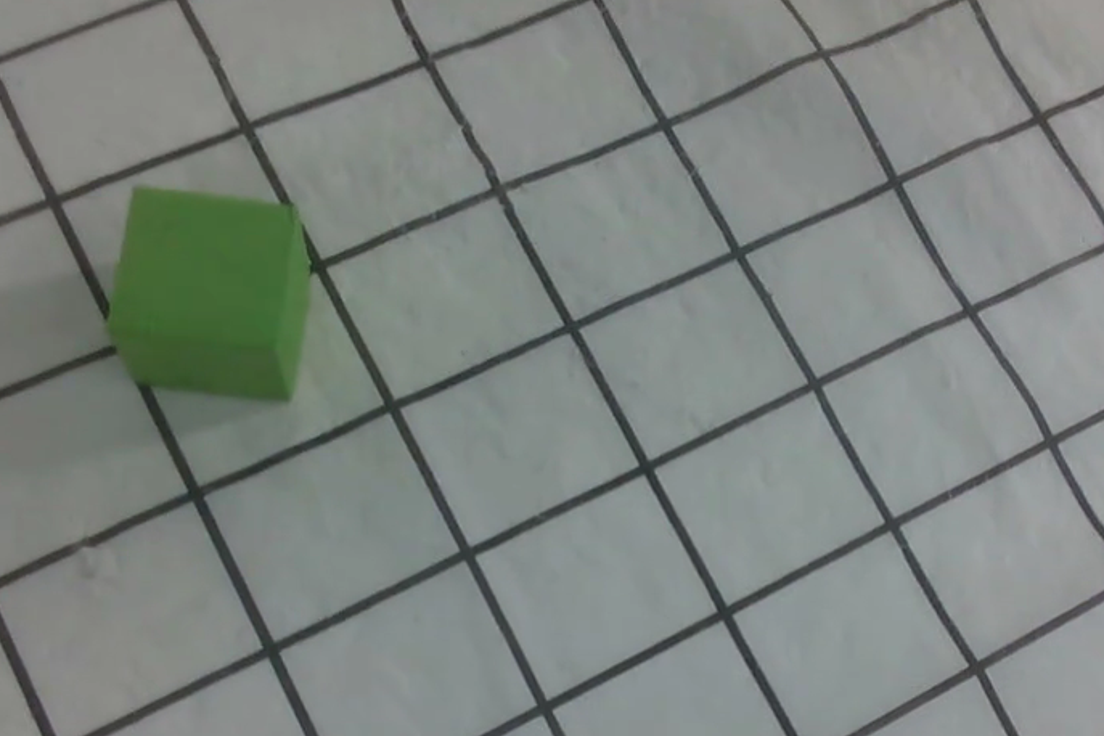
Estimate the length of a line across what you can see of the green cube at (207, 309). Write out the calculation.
Physical span: about 4.8 cm
Opposite edges: (197, 393), (223, 196)
Apparent span = sqrt((223 - 197)^2 + (393 - 196)^2) = 199 px
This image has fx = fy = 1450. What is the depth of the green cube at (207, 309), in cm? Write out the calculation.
Depth = focal length * physical span / apparent span = 1450 * 4.8 / 199 = 35.0 cm
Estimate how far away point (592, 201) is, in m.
0.383
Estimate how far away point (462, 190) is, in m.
0.377
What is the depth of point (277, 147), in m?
0.373
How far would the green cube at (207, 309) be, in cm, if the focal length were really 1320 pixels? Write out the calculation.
Depth = focal length * physical span / apparent span = 1320 * 4.8 / 199 = 31.8 cm
